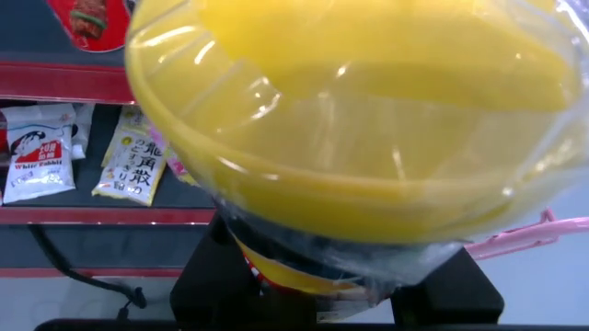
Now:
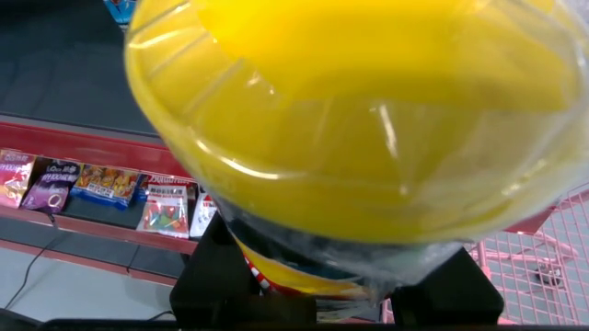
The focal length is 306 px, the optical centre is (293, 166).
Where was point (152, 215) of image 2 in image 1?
out of view
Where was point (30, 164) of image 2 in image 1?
out of view
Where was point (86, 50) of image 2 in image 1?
out of view
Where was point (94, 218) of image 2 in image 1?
out of view
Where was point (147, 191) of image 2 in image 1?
out of view
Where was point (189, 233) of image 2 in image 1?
[2, 200]
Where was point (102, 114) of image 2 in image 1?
out of view
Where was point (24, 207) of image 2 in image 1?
out of view
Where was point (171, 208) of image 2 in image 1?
out of view
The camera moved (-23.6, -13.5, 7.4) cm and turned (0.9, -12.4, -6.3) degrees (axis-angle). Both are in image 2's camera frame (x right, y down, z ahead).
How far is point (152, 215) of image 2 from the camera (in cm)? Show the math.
Match in image 1: out of view, so can't triangulate
Estimated depth ~ 72.3 cm
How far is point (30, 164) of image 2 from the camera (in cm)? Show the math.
Match in image 1: out of view, so can't triangulate
Estimated depth ~ 80.2 cm
